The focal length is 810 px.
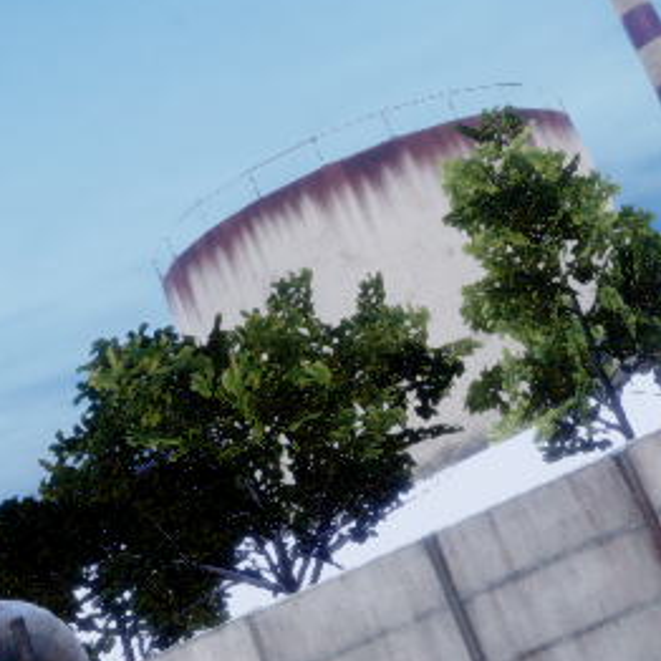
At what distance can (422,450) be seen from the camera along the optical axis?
76.4 meters

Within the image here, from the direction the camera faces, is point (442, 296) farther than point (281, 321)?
Yes

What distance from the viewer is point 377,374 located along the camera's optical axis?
15.4m

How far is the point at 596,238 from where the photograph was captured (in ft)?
56.4

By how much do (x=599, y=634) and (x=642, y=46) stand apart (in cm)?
6618

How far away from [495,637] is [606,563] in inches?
71.1

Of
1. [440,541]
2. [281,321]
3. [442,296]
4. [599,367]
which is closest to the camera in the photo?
[440,541]

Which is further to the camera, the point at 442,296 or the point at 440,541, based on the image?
the point at 442,296

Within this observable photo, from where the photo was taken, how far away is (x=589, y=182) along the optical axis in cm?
1704

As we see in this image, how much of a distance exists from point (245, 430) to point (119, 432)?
208cm

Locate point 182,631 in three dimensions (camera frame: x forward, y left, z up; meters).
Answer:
(19.25, 2.74, -6.02)

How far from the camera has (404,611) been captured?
39.2 feet

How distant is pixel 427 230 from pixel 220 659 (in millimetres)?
66919

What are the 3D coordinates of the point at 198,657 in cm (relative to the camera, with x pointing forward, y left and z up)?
(1325, 166, -450)

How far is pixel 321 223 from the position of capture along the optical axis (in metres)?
79.7

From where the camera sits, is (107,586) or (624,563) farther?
(107,586)

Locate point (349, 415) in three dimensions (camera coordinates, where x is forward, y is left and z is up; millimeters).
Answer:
(14734, -471, -1362)

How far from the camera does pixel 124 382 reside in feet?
48.5

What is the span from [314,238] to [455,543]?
6952cm

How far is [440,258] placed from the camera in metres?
77.1

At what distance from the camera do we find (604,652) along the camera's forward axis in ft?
36.1

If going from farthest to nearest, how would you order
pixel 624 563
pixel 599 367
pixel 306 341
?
1. pixel 599 367
2. pixel 306 341
3. pixel 624 563

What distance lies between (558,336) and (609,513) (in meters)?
8.06
